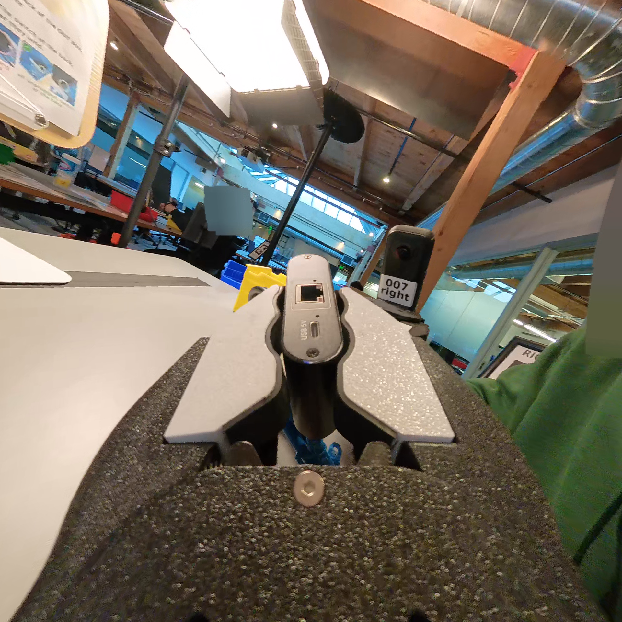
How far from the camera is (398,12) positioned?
179.6cm

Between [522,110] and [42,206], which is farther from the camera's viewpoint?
[522,110]

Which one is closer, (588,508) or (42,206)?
(588,508)

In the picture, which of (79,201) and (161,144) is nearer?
(161,144)

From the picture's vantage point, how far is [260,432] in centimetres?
7.0

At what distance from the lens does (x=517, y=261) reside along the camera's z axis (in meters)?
3.877

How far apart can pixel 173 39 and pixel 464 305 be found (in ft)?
14.118

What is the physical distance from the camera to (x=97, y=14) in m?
0.340

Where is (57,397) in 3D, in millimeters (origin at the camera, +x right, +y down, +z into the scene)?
(-168, 57, 173)

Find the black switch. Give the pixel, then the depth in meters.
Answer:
(311, 323), 0.099 meters

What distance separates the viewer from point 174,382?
7.6cm

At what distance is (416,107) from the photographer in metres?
1.987

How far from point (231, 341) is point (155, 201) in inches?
123.27

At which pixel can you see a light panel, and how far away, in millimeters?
(249, 43), 518 millimeters

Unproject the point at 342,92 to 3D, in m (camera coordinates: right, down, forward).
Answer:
(0.410, -2.862, 3.423)

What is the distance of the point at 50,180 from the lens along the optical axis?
1.744 m

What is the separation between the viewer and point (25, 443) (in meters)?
0.139

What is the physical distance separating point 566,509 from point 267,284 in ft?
1.600

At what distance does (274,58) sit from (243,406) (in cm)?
70.8
